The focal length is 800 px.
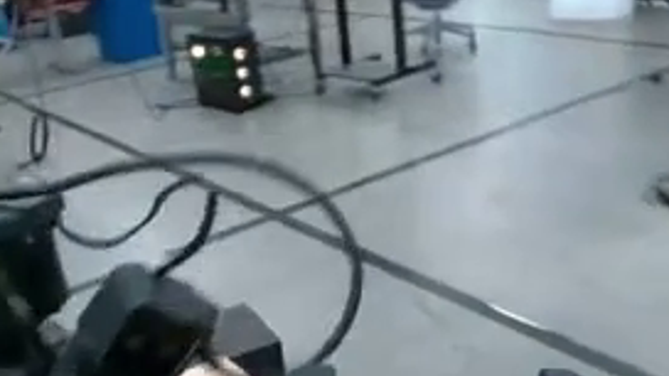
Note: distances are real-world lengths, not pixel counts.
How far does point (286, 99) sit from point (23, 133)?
1.689 meters

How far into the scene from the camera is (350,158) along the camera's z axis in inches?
168.85

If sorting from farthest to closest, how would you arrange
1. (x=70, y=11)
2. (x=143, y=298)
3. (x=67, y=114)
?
(x=70, y=11)
(x=67, y=114)
(x=143, y=298)

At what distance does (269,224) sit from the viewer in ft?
11.739

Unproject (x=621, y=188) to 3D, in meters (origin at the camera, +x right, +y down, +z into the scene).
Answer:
(1.304, 0.004, 3.605)

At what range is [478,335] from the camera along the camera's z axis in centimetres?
256.8

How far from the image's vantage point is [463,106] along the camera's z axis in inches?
195.40

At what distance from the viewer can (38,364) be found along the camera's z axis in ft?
1.220

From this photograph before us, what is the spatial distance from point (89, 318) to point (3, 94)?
5954mm

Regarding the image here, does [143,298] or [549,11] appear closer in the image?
[143,298]

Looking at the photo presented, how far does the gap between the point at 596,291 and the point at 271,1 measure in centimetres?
471.4

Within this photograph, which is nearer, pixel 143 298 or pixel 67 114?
pixel 143 298

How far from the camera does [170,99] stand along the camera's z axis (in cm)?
575.3

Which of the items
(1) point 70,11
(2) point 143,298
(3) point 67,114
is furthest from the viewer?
(1) point 70,11

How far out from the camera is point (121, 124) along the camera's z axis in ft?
17.239

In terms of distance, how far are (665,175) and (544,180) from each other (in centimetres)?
55.1

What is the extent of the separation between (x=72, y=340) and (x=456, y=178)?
3592 millimetres

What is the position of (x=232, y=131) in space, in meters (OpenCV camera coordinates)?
(-0.617, -0.332, 4.956)

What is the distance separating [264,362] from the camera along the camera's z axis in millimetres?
2150

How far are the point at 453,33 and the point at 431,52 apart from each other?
0.874 meters

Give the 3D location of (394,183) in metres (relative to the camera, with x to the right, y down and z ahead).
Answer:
(0.295, -0.016, 3.894)

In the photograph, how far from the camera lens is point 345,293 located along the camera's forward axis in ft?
9.576

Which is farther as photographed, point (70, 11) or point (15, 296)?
point (70, 11)
